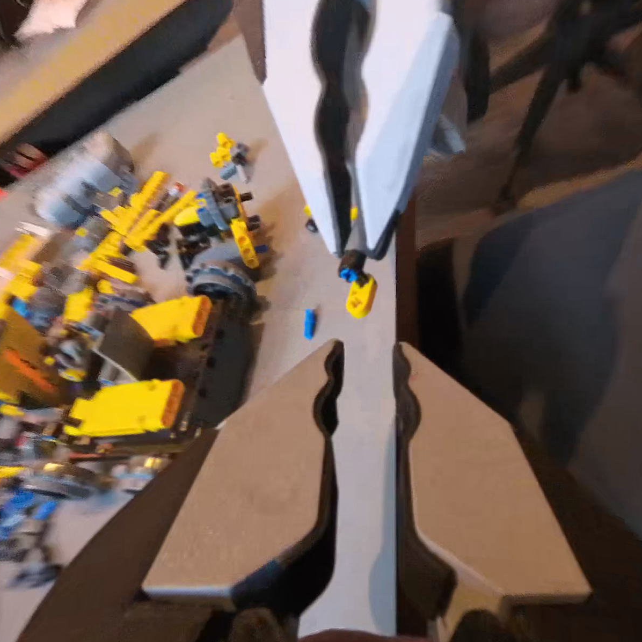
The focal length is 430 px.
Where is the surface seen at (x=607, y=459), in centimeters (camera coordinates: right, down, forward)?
(16.3, 7.9, 21.7)

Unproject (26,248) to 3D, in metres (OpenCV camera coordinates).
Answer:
(-0.338, -0.075, 0.574)

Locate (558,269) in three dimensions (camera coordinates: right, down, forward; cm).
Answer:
(16.0, -3.3, 27.9)

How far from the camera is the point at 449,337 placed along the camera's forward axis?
1.049 feet

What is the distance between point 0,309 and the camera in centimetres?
24.5

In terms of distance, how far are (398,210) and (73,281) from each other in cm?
36.2

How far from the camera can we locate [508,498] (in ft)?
0.23

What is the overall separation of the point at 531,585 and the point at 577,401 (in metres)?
0.22

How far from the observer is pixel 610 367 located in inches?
9.07

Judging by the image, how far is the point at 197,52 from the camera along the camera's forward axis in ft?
2.04

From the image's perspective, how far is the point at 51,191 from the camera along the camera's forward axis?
0.50 meters

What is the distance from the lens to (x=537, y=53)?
1.07 metres

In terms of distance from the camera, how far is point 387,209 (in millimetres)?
135

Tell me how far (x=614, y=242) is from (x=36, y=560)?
38.9 cm

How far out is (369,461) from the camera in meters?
0.17
